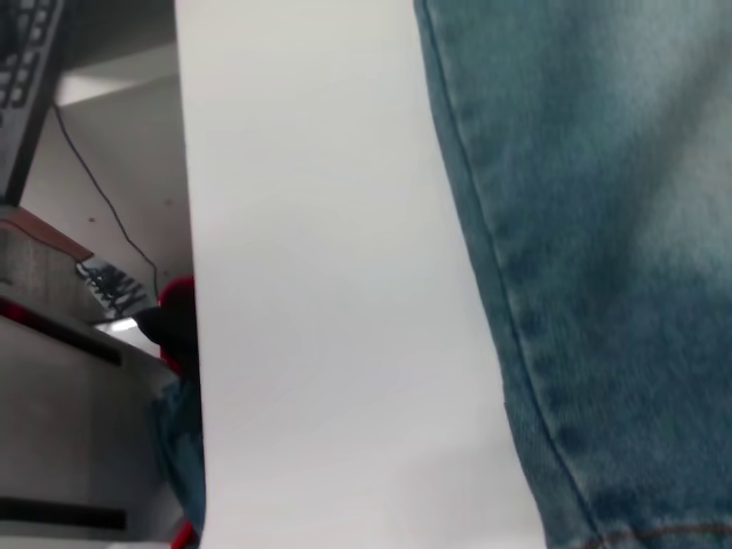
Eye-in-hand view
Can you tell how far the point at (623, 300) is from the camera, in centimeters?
21.8 cm
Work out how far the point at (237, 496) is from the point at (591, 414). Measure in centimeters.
11.7 cm
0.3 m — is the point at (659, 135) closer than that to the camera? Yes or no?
yes
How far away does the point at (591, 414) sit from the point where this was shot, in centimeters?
20.7 cm
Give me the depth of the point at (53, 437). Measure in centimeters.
51.1 cm
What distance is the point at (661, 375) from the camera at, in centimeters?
20.7 cm
